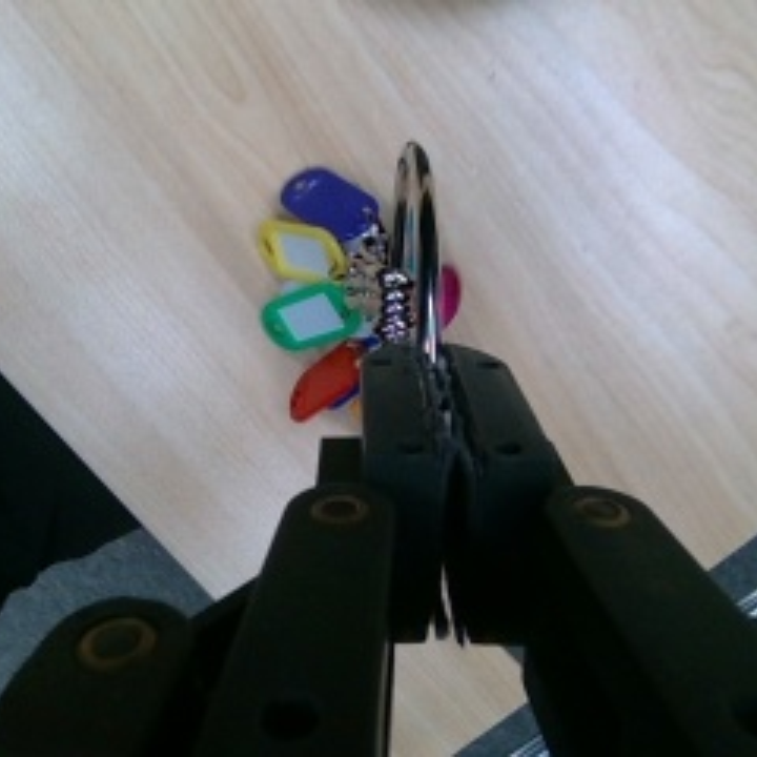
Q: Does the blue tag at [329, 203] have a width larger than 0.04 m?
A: No.
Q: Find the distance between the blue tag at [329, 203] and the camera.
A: Approximately 0.249 m.
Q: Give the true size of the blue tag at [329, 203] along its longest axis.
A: I make the blue tag at [329, 203] about 0.035 m.
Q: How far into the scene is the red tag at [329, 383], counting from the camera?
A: Maybe 0.257 m.
